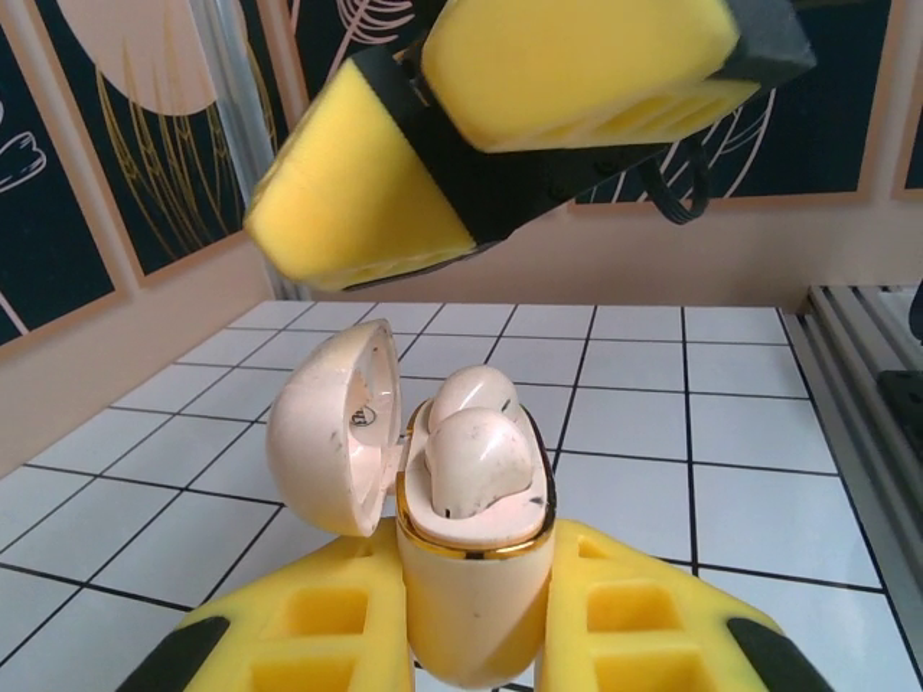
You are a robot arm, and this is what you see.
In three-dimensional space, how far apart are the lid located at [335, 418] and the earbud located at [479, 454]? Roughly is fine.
around 0.02 metres
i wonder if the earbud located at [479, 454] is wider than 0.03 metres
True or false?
false
